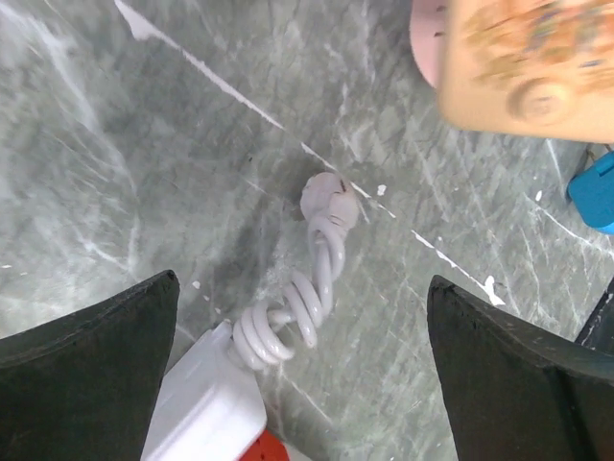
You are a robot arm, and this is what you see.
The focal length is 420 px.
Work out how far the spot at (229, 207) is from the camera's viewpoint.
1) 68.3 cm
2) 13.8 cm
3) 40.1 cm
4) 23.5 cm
4
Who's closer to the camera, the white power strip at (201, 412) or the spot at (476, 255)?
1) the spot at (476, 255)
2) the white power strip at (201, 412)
2
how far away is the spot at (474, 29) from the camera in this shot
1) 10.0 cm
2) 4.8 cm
1
